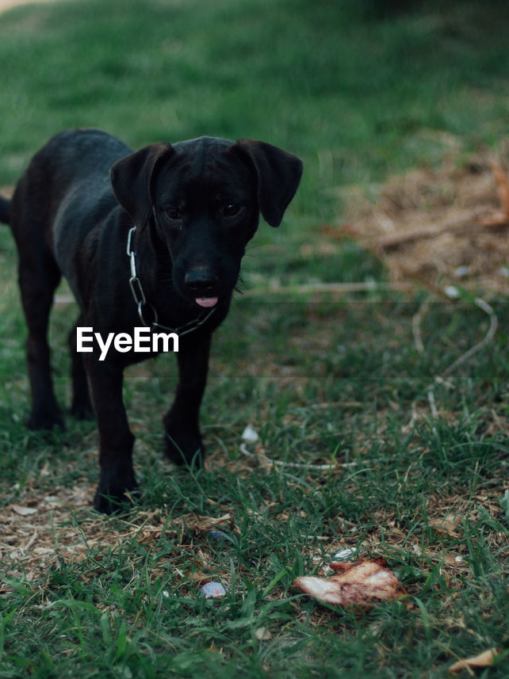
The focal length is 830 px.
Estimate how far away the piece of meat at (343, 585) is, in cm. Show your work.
Edges: (295, 588), (399, 580)
Actual size ≈ 31.5 cm
Size in the image = √((399 - 295)² + (588 - 580)²) = 104 px
Distance = focal length · actual size / size in the image = 830 · 31.5 / 104 = 251.4 cm
